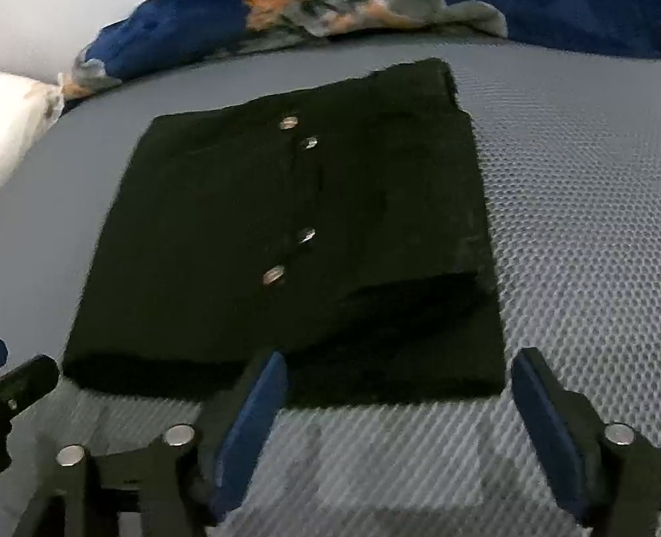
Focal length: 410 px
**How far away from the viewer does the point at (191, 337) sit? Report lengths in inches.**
Around 8 in.

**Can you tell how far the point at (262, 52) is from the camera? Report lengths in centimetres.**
The depth is 44 cm.

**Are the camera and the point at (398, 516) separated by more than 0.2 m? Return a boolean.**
False

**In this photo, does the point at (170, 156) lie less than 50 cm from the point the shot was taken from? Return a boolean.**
True

